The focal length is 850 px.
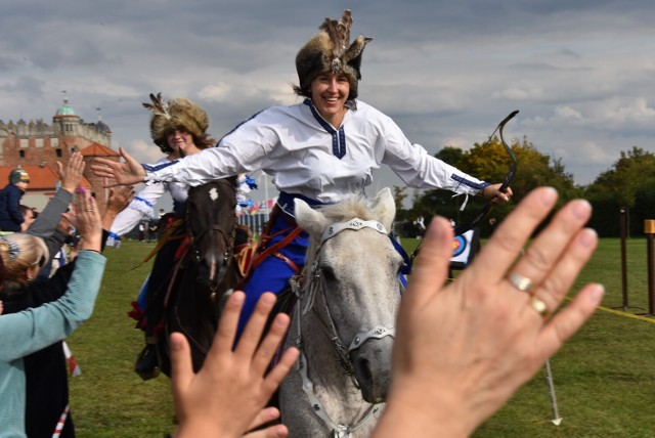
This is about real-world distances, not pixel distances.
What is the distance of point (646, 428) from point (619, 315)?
301 inches

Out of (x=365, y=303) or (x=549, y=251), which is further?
(x=365, y=303)

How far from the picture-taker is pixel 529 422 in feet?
26.3

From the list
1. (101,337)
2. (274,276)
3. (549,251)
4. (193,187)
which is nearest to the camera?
(549,251)

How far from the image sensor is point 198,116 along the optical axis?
787 centimetres

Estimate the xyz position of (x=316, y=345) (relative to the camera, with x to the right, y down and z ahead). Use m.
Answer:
(-0.05, 0.62, 4.15)

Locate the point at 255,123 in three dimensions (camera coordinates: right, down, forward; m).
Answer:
(-0.42, -0.56, 4.98)

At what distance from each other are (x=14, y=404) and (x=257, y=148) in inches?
76.2

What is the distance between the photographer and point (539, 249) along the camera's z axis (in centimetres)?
103

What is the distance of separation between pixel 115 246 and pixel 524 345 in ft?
20.1

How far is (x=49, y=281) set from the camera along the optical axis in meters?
4.66

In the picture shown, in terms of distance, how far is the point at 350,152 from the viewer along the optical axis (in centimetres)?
492

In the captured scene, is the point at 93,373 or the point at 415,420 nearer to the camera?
the point at 415,420

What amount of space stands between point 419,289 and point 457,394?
14 cm

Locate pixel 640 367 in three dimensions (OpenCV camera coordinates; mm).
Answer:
(3880, 1848, 10547)

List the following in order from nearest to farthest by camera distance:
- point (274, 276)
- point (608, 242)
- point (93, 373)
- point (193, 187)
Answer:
1. point (274, 276)
2. point (193, 187)
3. point (93, 373)
4. point (608, 242)

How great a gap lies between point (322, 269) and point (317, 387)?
60 cm

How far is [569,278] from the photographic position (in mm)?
1042

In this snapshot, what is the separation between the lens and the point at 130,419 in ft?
28.5

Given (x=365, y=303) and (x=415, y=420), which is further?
(x=365, y=303)

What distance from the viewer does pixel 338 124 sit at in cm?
495

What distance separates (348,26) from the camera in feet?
16.6

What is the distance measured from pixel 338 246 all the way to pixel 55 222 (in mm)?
2071
